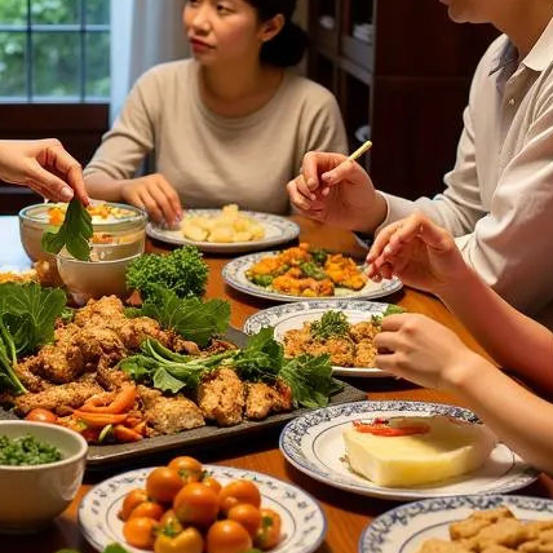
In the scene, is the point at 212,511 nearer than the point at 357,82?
Yes

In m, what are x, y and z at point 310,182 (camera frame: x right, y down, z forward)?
(0.05, -0.15, 2.19)

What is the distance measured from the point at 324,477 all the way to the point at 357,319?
58 centimetres

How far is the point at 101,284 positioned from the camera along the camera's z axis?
6.45 feet

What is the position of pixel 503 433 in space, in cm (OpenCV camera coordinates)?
(23, 16, 142)

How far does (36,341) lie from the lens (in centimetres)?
167

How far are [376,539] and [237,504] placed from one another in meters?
0.13

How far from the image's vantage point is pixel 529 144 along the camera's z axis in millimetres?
2166

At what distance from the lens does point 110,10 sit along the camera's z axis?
5.40 metres

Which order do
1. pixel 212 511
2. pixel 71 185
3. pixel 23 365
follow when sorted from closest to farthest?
pixel 212 511 → pixel 23 365 → pixel 71 185

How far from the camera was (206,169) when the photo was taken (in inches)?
125

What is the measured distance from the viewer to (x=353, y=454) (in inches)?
56.7

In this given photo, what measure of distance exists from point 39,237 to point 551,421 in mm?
1014

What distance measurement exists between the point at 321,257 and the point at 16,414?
0.83 m

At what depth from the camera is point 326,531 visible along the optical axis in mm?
1287

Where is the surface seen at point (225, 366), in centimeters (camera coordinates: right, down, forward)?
(-6, 11, 161)

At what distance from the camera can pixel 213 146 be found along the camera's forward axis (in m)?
3.19

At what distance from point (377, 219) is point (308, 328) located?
51 centimetres

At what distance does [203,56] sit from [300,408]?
1.68 metres

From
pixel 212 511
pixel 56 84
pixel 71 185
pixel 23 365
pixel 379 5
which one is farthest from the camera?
pixel 56 84

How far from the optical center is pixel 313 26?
17.7 feet

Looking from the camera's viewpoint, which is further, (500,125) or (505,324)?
(500,125)
